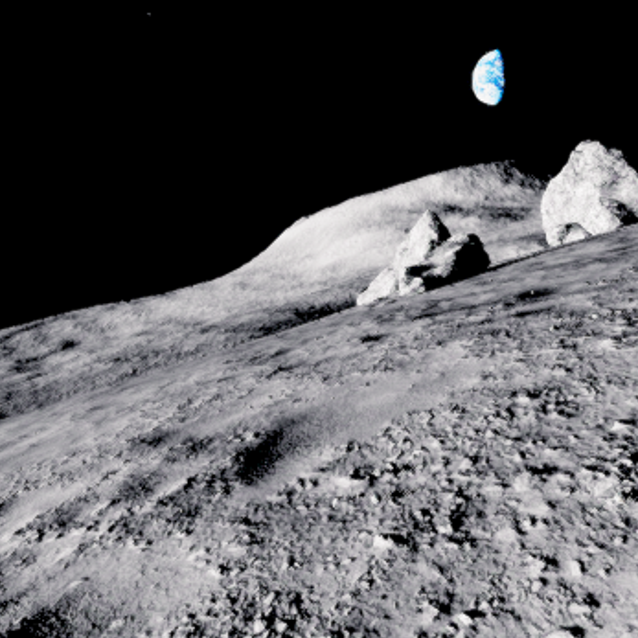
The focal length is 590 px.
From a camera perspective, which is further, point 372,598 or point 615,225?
point 615,225

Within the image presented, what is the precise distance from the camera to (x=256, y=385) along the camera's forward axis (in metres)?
5.78

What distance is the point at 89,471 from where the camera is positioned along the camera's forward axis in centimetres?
432

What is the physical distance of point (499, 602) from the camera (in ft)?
4.27

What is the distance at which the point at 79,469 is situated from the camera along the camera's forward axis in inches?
178

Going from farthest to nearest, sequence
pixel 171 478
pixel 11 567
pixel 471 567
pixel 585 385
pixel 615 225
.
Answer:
pixel 615 225 → pixel 171 478 → pixel 11 567 → pixel 585 385 → pixel 471 567

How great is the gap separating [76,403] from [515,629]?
38.9 feet

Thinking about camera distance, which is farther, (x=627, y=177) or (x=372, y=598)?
(x=627, y=177)

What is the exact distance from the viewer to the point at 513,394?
2.65 meters

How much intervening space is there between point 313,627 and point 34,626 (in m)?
1.03

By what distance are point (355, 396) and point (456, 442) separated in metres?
1.50

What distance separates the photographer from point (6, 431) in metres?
10.8

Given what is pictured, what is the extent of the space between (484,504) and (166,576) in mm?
1043

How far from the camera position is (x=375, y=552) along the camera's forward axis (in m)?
1.71

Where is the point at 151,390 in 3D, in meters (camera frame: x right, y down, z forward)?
(-2.42, 1.05, 9.48)

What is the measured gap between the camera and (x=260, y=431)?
12.1 feet

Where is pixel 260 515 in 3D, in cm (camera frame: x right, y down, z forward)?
(-20, 72, 228)

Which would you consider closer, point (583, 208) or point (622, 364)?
point (622, 364)

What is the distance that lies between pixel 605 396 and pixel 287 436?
172cm

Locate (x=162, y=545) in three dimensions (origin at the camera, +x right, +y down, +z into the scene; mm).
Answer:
(-543, 815, 2325)

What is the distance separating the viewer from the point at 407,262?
36.6 meters

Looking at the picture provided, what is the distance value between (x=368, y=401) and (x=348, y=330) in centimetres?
623

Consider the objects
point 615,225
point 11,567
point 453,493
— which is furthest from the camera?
point 615,225
